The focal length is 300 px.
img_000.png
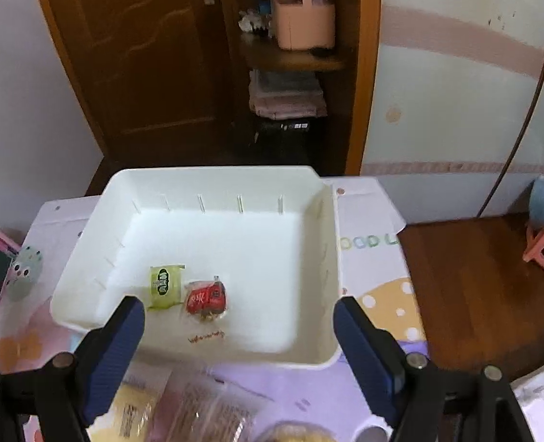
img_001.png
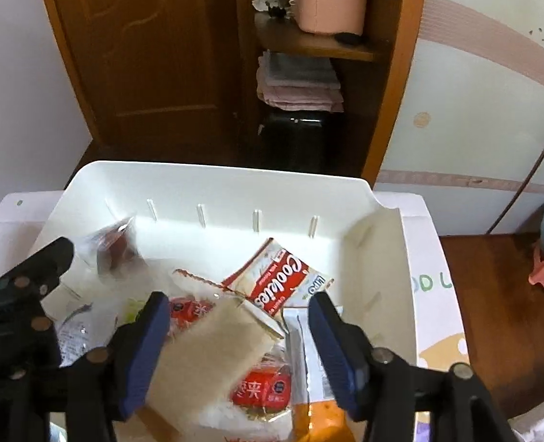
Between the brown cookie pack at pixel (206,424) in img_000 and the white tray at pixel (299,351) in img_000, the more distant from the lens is the white tray.
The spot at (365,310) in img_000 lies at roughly 344 mm from the camera.
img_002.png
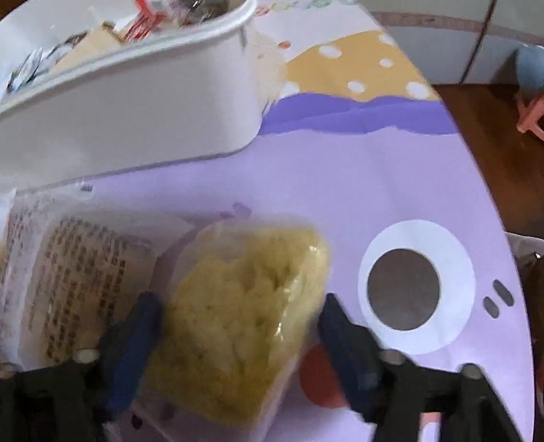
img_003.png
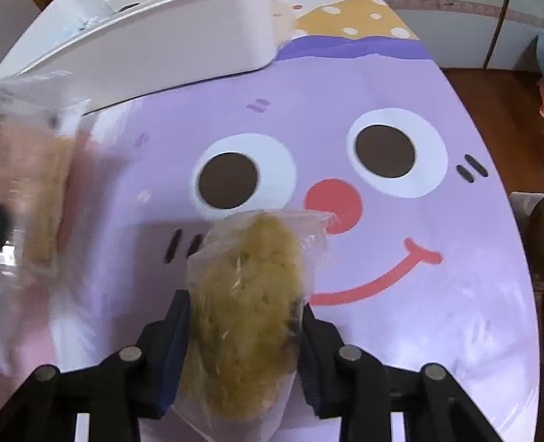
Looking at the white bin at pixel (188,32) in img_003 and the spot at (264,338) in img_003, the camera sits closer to the spot at (264,338) in img_003.
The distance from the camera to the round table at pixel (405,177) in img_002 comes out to 155 mm.
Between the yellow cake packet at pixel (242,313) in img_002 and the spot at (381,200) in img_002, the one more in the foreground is the yellow cake packet at pixel (242,313) in img_002.
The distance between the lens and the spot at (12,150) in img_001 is 781 mm.
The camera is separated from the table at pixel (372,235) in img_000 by 414 mm.
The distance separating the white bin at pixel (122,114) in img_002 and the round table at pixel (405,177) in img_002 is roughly 151 mm.
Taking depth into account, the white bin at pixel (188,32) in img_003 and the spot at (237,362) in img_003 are 198 mm apart.
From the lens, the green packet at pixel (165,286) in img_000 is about 355 mm away.
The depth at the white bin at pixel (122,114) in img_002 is 116 mm.
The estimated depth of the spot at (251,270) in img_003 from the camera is 105 mm.
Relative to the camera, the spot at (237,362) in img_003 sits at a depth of 91 mm.
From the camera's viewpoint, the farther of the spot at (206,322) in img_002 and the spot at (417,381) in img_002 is the spot at (206,322) in img_002.
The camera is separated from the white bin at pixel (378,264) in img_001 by 256 mm.
